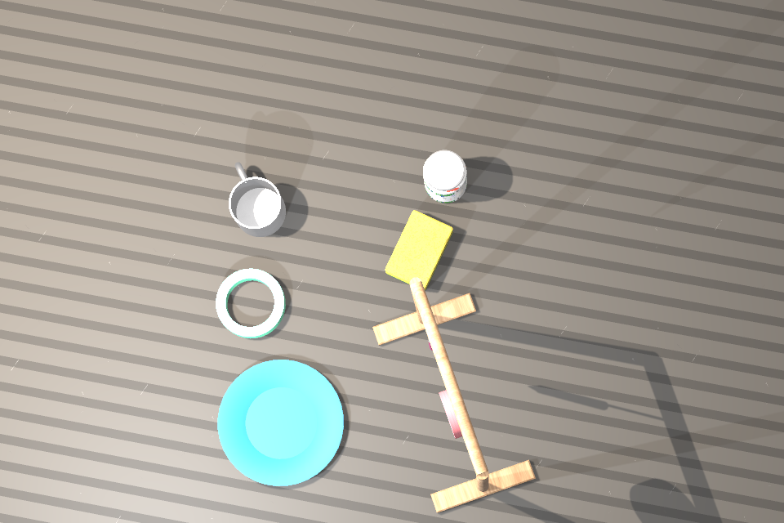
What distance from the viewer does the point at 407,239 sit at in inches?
133.05

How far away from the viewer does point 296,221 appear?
3.43 meters

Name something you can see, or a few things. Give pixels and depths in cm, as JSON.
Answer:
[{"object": "jar", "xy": [445, 176], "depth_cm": 331.4}, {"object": "mug", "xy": [256, 205], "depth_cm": 343.0}]

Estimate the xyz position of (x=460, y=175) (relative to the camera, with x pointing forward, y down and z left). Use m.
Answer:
(3.314, -0.131, -0.103)

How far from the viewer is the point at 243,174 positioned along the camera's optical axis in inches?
132.66

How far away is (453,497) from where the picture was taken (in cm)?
334.3

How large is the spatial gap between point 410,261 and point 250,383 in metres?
0.31

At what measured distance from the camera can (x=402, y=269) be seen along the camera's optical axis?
337.3 centimetres

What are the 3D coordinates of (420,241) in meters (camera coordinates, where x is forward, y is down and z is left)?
(3.378, -0.031, -0.045)

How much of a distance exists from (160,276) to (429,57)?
546 millimetres

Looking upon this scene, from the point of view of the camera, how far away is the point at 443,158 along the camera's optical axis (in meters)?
3.32

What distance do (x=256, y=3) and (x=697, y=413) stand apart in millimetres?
948

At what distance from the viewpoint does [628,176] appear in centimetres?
341.5

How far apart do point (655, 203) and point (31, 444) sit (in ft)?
3.42

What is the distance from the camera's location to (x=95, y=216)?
344.3 centimetres
